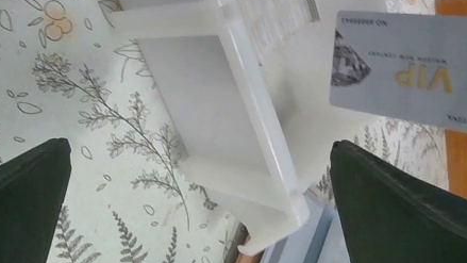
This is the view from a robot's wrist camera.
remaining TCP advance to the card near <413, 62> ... 7.3 centimeters
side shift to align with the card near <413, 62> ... right by 10.3 centimeters
